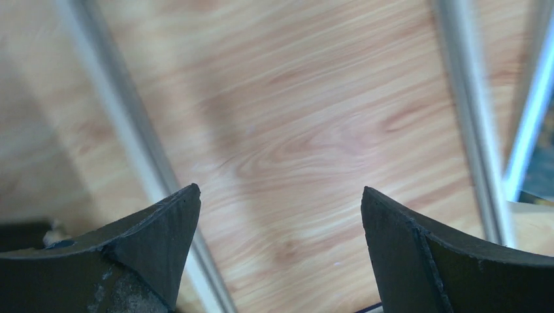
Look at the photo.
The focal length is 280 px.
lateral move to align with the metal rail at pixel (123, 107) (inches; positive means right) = -5.8
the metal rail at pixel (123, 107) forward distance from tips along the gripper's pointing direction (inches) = 4.8
